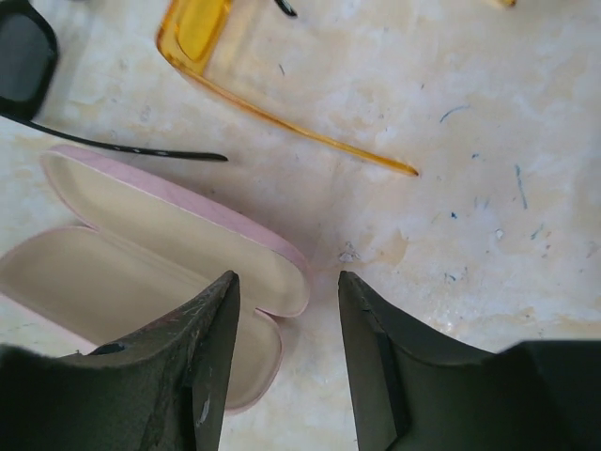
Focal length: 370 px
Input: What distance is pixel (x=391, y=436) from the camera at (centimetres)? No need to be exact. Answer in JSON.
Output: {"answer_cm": 7}
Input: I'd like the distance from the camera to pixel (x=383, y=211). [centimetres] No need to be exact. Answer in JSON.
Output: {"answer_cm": 21}
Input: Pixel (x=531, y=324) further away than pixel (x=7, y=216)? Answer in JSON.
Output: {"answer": false}
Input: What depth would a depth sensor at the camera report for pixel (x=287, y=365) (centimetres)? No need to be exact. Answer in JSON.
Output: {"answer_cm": 21}
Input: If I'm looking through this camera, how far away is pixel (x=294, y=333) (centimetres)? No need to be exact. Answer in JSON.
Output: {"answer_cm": 21}
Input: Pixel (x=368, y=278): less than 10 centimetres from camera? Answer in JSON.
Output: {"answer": false}
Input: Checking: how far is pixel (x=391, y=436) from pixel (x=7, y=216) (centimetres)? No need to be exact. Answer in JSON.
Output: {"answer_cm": 28}
